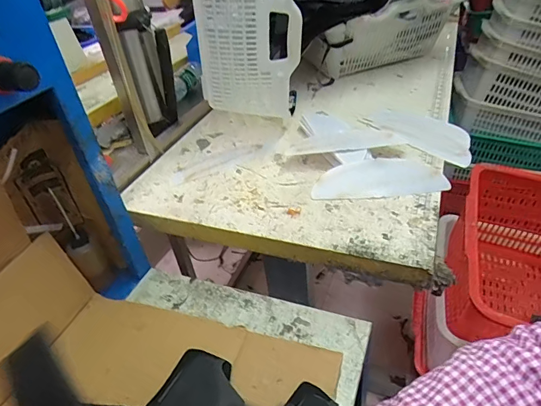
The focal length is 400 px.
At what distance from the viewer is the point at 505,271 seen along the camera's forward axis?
1.03 m

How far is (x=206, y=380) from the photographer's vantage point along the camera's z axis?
1.505 ft

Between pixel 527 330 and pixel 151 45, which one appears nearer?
pixel 527 330

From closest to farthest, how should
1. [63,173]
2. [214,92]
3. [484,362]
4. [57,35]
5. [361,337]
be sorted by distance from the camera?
[484,362] → [361,337] → [63,173] → [214,92] → [57,35]

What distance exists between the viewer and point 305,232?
594 mm

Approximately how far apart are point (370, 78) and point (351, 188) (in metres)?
0.50

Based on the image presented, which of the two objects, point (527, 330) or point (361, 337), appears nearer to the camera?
point (527, 330)

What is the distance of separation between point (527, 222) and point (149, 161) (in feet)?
2.94

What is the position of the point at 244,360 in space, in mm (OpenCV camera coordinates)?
(-34, 200, 508)

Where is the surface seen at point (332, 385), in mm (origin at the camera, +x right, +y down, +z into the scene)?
(74, 215, 471)

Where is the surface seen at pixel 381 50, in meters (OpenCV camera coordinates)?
(0.296, -0.406, 1.067)

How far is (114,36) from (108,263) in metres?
0.38

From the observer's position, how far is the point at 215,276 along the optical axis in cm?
158.7

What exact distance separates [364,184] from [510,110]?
2.972ft

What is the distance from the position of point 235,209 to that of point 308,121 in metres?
0.30

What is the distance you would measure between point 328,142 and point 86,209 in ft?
1.40

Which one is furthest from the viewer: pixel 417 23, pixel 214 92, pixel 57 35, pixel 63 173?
pixel 57 35

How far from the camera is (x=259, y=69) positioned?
2.537 ft

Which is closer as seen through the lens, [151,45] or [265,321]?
[265,321]

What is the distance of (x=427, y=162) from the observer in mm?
703

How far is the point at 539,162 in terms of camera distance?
132.4 cm

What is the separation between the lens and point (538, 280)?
992 mm

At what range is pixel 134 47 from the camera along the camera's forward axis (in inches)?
33.23
